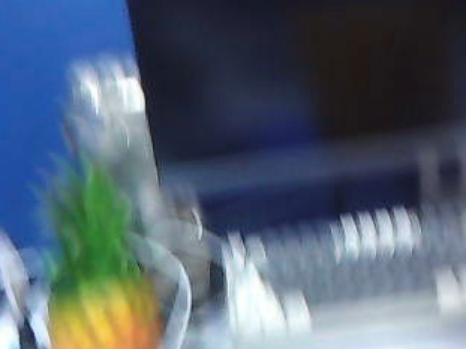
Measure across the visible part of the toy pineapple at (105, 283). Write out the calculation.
Real span ~ 8.5 cm
Endpoints: (51, 287), (150, 281)
Span in the image = sqrt((150 - 51)**2 + (287 - 281)**2) = 99 px
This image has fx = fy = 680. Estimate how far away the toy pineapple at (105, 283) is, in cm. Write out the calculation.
Depth = focal length * real span / span in the image = 680 * 8.5 / 99 = 58.4 cm
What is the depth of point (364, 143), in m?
0.627
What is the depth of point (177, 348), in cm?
63.1
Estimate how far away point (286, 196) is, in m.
0.784
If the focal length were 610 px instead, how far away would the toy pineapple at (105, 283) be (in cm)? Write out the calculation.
Depth = focal length * real span / span in the image = 610 * 8.5 / 99 = 52.4 cm
